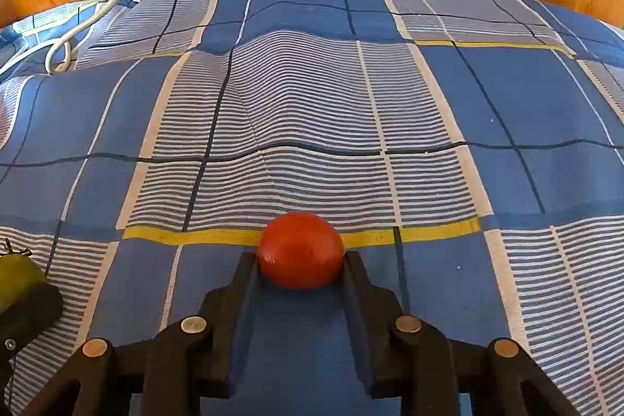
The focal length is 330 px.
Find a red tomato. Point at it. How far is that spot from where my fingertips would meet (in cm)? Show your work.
Where the fingertips would meet: at (302, 264), depth ~ 12.9 cm
Red tomato: at (299, 253), depth ~ 10.9 cm
Forward = object depth - fingertip depth = 10.9 - 12.9 = -2.0 cm
Right of the fingertips ~ -0.1 cm
Down from the fingertips ~ -1.0 cm
Straight-line distance = sqrt(forward**2 + right**2 + down**2) = sqrt((-2.0)**2 + (-0.1)**2 + (-1.0)**2) = 2.2 cm
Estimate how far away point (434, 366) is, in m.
0.060
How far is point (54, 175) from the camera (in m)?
0.168
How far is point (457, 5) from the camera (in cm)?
26.4
